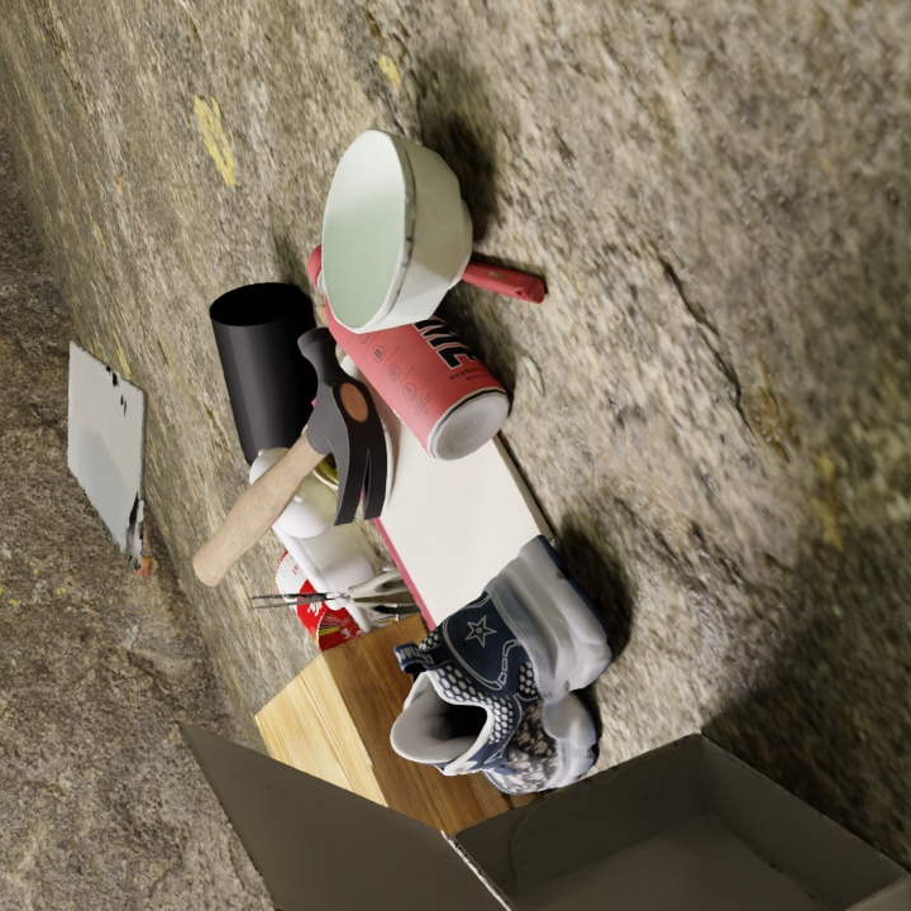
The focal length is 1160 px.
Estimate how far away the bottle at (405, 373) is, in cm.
75.3
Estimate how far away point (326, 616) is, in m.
1.116
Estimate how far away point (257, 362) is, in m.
1.056
